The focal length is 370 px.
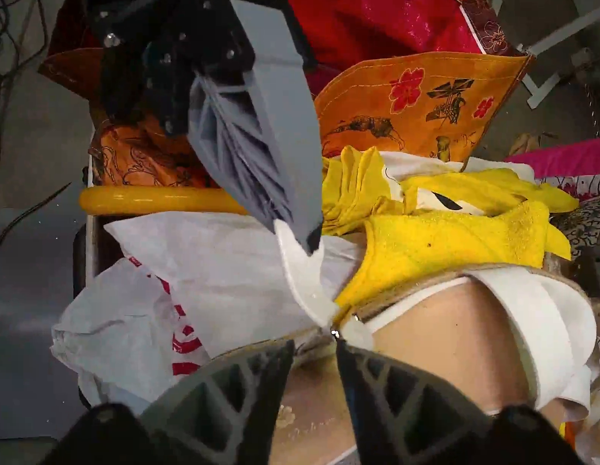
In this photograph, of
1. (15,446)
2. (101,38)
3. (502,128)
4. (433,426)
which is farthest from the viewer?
(502,128)

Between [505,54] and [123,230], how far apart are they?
1.342 feet

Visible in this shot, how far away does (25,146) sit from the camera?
94.3 centimetres

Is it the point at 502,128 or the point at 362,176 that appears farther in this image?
the point at 502,128

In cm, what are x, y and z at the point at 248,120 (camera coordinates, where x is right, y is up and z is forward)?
(-1.7, 3.7, 12.0)

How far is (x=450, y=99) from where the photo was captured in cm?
31.8

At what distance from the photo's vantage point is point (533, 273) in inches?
8.07

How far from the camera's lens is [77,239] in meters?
0.89

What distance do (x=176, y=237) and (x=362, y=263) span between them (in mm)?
105

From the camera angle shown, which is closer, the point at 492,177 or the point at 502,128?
the point at 492,177

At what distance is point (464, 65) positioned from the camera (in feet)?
0.97

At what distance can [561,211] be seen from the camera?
419 mm

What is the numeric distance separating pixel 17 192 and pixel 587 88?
283.5 cm

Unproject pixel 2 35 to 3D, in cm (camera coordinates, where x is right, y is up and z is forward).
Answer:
(-90.1, 59.8, 96.7)

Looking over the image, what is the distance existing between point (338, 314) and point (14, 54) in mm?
1329

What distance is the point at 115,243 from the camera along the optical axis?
0.33 m

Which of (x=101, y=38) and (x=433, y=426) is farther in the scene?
(x=101, y=38)

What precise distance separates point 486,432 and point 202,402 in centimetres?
6.5

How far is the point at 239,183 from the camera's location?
0.14 metres

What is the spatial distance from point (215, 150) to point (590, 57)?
2825 mm

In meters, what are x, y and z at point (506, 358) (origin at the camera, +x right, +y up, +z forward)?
(0.119, -0.072, 0.197)

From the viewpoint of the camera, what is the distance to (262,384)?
0.09 meters

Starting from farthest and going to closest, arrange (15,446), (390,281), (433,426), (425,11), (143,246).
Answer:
(15,446)
(425,11)
(390,281)
(143,246)
(433,426)
